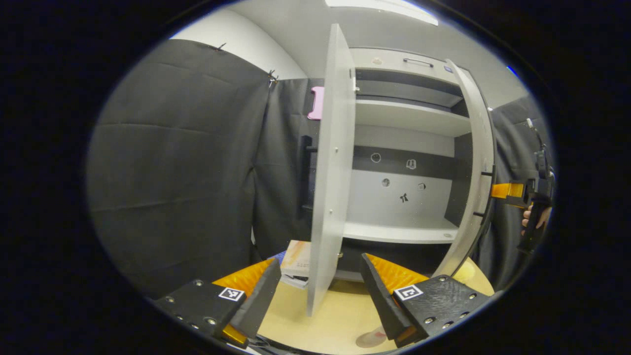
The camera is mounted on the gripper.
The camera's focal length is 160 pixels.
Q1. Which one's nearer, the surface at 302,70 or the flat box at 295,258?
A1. flat box at 295,258

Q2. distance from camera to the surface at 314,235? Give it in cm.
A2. 21

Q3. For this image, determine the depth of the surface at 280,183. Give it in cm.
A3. 103

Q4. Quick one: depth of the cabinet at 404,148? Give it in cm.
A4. 64

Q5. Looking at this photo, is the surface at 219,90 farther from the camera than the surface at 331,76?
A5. yes

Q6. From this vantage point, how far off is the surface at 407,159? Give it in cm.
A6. 64

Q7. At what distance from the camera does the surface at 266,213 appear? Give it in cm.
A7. 105

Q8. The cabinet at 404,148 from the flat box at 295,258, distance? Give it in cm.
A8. 77

